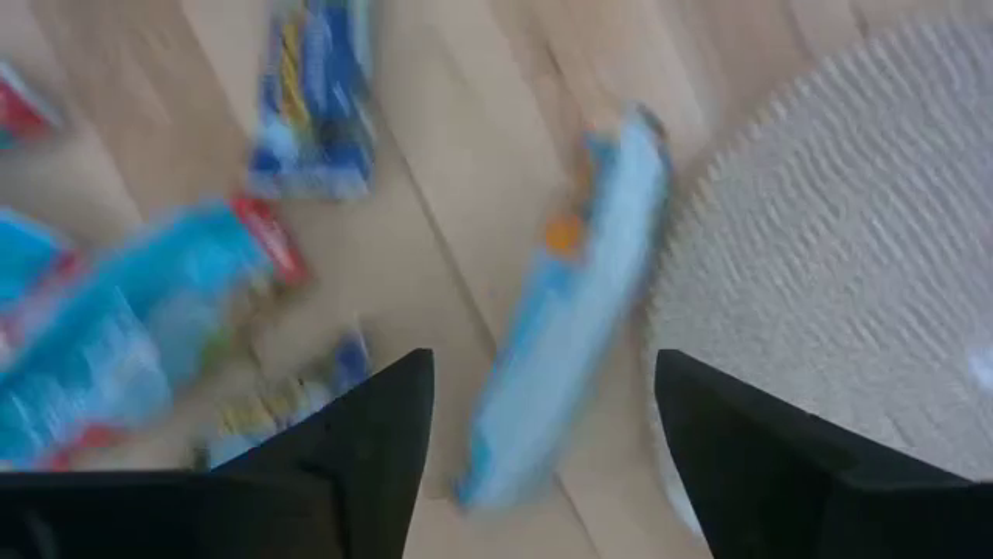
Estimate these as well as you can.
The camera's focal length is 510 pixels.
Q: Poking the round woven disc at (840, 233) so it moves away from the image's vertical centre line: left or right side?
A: Left.
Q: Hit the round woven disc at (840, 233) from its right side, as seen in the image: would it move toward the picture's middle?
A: Yes.
